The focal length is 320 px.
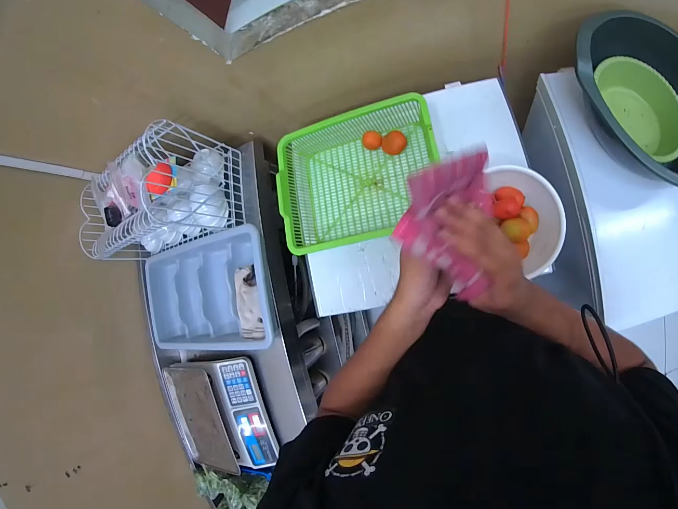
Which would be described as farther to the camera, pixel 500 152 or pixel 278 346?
pixel 278 346

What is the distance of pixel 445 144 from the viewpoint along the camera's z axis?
626mm

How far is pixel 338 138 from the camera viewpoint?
0.716m

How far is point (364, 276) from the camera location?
0.689 meters

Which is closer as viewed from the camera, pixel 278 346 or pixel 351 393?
pixel 351 393

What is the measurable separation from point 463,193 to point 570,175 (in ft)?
1.334

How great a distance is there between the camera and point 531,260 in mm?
507

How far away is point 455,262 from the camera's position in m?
0.285

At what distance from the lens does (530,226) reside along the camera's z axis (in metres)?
0.499

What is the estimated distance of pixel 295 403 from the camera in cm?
75.5

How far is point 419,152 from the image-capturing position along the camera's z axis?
64.6cm

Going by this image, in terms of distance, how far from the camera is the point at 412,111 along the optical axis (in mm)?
637

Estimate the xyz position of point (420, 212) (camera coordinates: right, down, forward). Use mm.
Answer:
(78, -40, 298)

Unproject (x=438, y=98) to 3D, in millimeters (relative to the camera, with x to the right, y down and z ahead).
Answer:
(212, -355, 631)

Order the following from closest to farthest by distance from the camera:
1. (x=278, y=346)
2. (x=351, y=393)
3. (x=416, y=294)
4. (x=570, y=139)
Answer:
(x=416, y=294)
(x=351, y=393)
(x=570, y=139)
(x=278, y=346)

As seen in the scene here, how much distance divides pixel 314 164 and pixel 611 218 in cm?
66.1

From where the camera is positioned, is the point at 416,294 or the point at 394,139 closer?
the point at 416,294

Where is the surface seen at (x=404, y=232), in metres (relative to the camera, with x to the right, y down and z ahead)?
(0.064, -0.022, 0.308)

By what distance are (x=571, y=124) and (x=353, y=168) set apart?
1.591ft

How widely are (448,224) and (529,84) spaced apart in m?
0.643

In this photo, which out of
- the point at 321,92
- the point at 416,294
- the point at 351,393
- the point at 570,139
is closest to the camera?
the point at 416,294

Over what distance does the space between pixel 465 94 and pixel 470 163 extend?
1.417 feet

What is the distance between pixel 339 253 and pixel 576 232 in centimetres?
54.3
